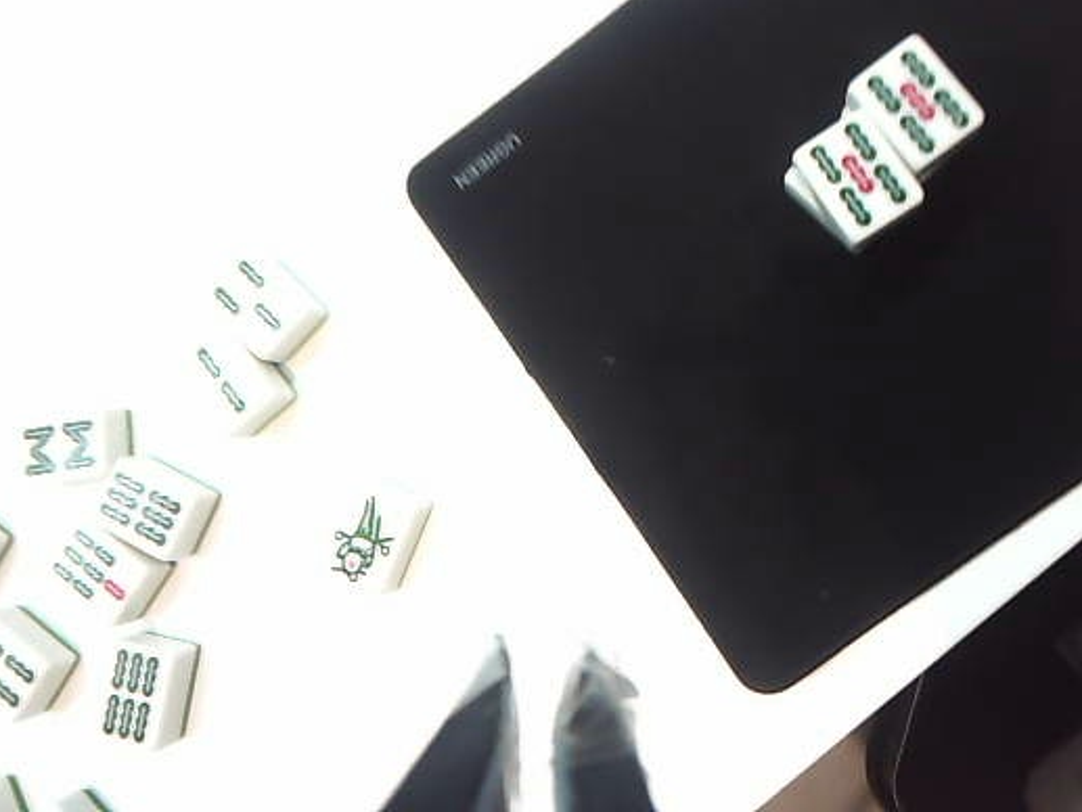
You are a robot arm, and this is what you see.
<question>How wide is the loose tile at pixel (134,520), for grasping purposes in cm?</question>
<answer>Something like 4.8cm.</answer>
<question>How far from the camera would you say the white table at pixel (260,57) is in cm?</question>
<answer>Maybe 47.5cm.</answer>
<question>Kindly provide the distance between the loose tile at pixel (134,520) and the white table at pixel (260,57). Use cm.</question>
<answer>About 22.9cm, straight-line.</answer>
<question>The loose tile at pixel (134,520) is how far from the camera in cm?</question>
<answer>43.6cm, roughly.</answer>
